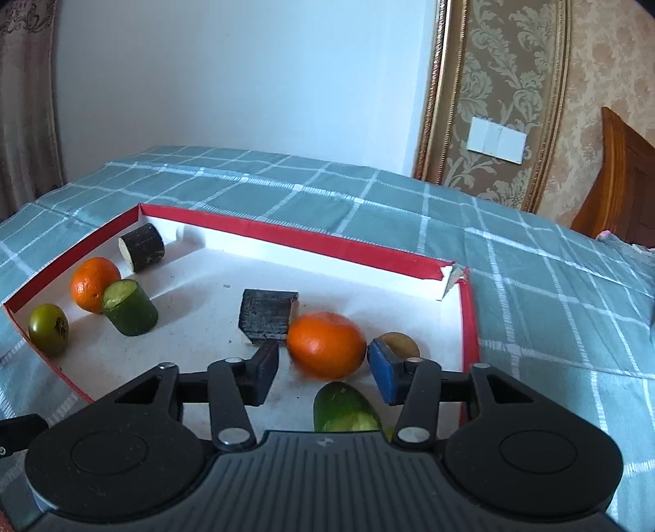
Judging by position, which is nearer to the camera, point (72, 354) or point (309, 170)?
point (72, 354)

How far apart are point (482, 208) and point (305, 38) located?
0.60 m

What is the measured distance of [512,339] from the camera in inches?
8.37

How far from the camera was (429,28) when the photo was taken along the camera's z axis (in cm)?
54.3

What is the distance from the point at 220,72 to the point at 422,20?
22.00 inches

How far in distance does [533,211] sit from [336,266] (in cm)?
80.4

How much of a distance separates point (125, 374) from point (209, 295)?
90 mm

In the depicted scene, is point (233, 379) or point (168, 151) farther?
point (168, 151)

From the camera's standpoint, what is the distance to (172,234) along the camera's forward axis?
11.09 inches

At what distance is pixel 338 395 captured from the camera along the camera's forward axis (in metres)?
0.14

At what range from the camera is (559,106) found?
0.56 metres

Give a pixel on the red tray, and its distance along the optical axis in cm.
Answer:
(327, 244), 24.9 cm

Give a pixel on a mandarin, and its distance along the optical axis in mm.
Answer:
(326,345), 152 mm

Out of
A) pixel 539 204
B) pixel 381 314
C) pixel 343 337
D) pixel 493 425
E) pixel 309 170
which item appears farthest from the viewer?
pixel 539 204

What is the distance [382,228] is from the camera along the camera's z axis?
349mm

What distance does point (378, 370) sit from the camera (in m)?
0.11

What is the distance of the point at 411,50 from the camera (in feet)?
2.02

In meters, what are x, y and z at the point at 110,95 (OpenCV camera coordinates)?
(-0.689, -0.572, 0.677)

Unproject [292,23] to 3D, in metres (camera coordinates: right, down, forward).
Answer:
(-0.083, -0.641, 0.590)
